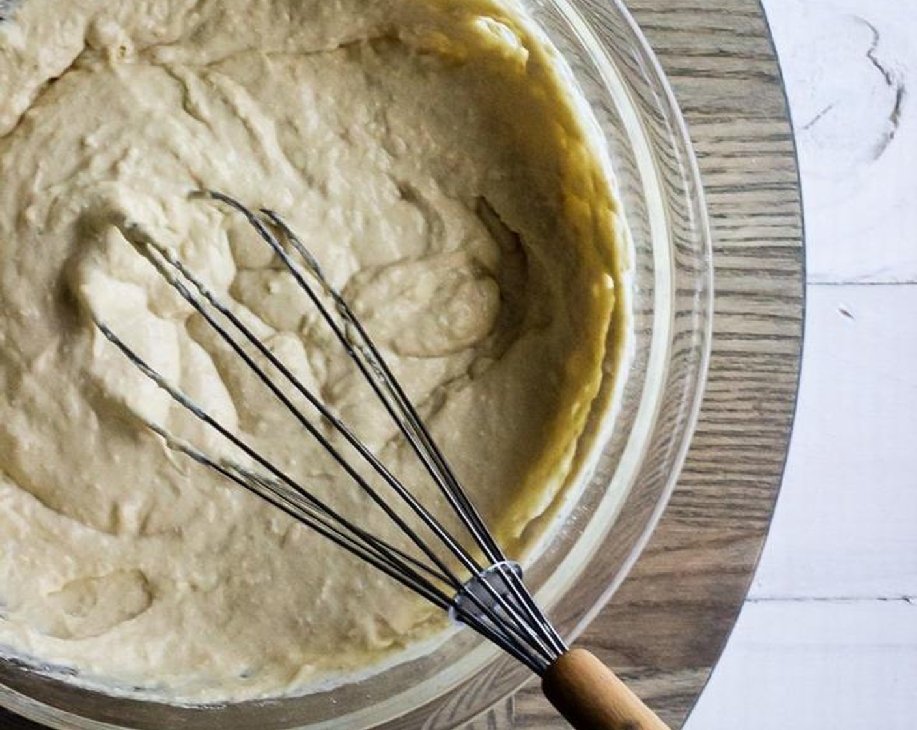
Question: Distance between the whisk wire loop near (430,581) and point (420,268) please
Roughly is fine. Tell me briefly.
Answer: roughly 3 in

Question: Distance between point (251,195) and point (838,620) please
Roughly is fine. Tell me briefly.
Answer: roughly 9 in

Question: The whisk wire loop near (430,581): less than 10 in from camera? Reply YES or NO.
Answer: NO

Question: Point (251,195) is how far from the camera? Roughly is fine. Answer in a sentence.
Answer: It's roughly 18 in from the lens.

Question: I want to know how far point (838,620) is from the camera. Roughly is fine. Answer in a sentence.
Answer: It's about 21 in away.

